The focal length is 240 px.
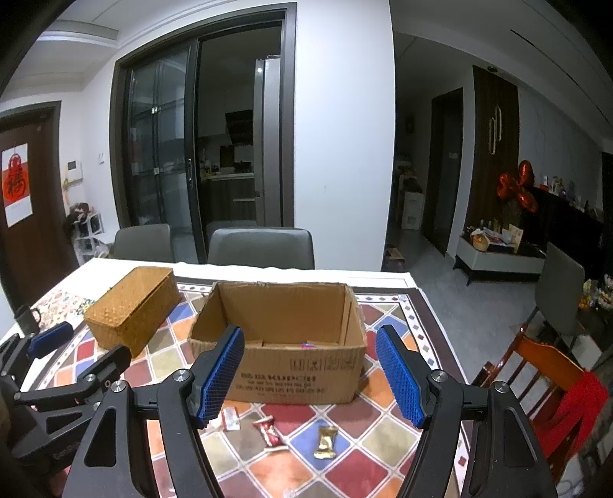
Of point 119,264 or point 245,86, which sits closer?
point 119,264

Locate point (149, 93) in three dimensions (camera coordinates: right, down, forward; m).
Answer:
(-1.244, -1.321, 1.146)

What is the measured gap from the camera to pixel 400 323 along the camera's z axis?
0.516m

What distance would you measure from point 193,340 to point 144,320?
27.3 centimetres

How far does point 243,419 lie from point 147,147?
195.8cm

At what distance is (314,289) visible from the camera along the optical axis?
1.296 feet

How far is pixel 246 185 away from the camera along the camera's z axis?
128.98 inches

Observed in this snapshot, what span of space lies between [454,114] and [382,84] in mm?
1868

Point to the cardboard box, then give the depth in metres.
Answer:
(284, 375), 0.288 metres

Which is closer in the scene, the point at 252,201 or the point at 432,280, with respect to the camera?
the point at 432,280

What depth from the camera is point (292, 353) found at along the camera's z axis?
0.869 ft

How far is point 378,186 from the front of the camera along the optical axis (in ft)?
4.363

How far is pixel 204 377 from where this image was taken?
74 mm

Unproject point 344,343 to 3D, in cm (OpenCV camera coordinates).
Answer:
(6.3, 14.6, 41.4)

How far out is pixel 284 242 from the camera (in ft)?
2.569

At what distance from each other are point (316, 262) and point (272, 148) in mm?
813

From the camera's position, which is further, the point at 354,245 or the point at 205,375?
the point at 354,245

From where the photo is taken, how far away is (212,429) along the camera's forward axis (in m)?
0.277
